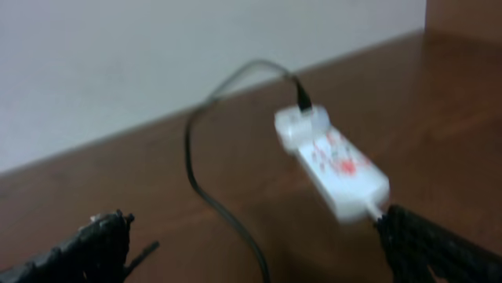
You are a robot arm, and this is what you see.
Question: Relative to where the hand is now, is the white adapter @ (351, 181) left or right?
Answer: Right.

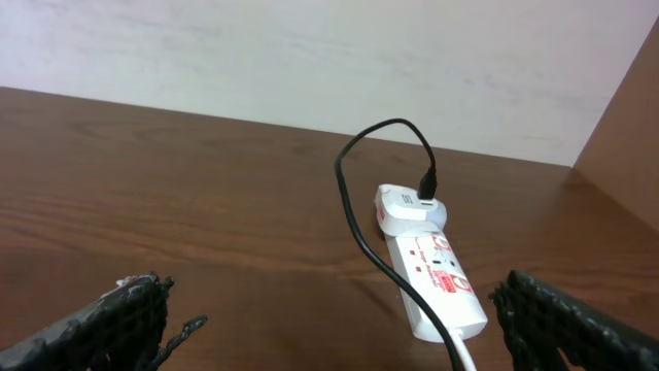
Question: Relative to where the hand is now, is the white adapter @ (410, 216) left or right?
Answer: Right.

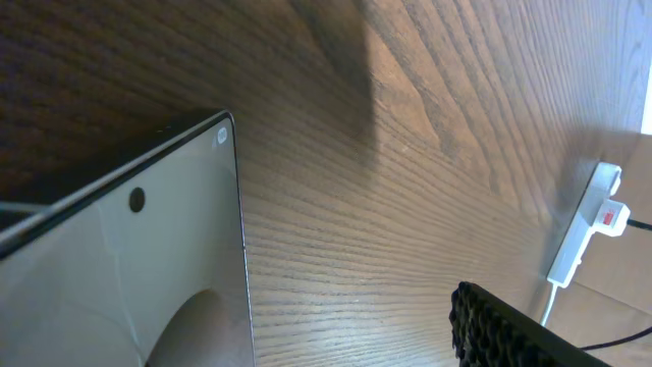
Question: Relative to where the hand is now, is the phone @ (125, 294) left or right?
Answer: Left.

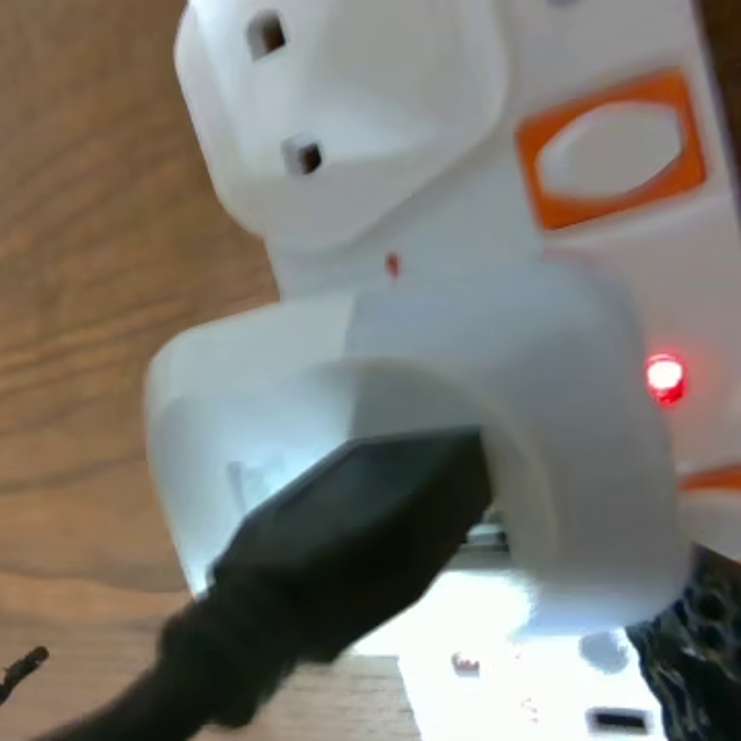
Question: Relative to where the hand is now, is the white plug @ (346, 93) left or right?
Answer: Right.

